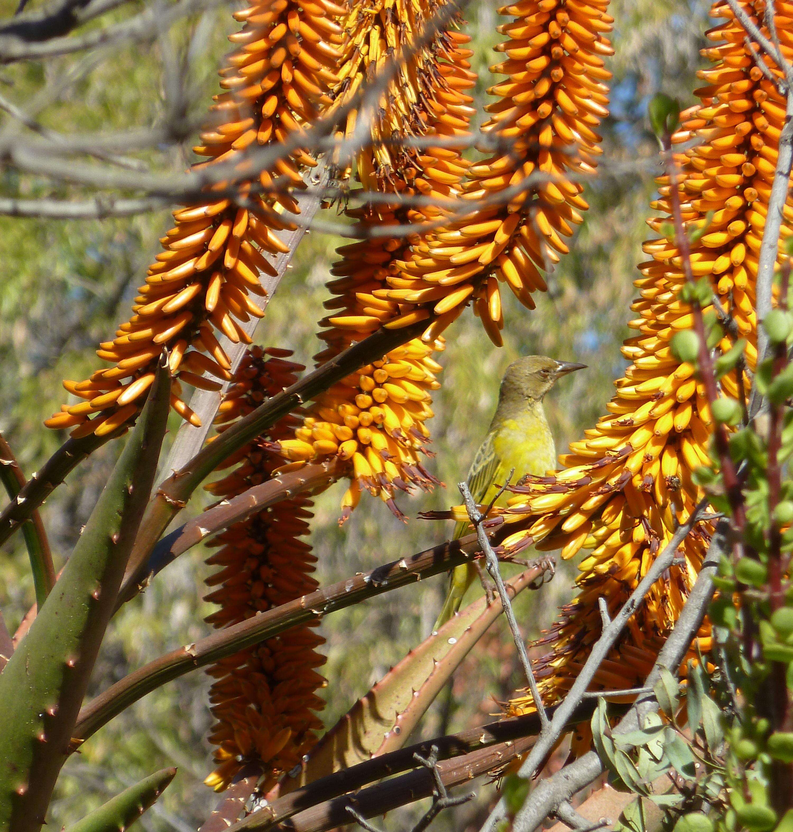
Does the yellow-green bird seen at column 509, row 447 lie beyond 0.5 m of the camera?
Yes
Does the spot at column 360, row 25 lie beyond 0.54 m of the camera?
No
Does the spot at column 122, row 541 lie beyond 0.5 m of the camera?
No
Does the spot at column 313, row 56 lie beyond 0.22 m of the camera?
Yes
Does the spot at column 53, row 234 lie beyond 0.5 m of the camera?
Yes
